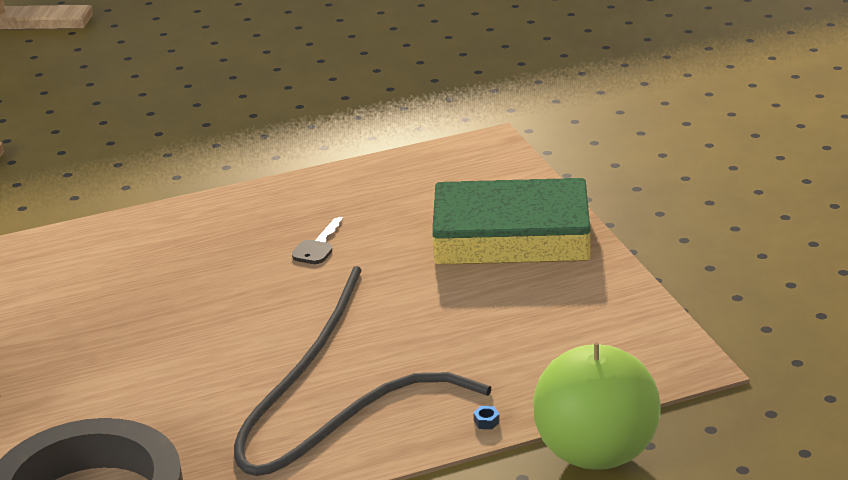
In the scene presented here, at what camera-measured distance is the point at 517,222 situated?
3.421 ft

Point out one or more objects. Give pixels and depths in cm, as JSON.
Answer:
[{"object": "key", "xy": [317, 246], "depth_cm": 107.6}, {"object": "sponge", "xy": [511, 221], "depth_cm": 104.4}]

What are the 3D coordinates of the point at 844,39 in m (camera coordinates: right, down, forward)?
(0.345, -0.165, 1.320)

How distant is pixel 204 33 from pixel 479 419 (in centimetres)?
61.7

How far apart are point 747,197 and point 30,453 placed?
520 mm

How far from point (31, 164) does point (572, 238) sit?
43.2 cm

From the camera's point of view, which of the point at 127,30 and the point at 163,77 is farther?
the point at 127,30

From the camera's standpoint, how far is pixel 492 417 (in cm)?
90.2

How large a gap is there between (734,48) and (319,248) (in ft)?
1.433

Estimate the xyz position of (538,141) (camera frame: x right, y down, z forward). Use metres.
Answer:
(0.085, -0.073, 1.199)

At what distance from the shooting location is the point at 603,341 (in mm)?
970

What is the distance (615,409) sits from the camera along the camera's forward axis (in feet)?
2.728

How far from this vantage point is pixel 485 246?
1.043 m

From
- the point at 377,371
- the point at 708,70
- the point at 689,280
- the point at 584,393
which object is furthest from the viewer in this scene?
the point at 708,70

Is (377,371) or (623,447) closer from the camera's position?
(623,447)

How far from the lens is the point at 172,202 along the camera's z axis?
114.5cm

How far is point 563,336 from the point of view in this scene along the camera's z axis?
977 millimetres

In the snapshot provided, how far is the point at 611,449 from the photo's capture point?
837 millimetres
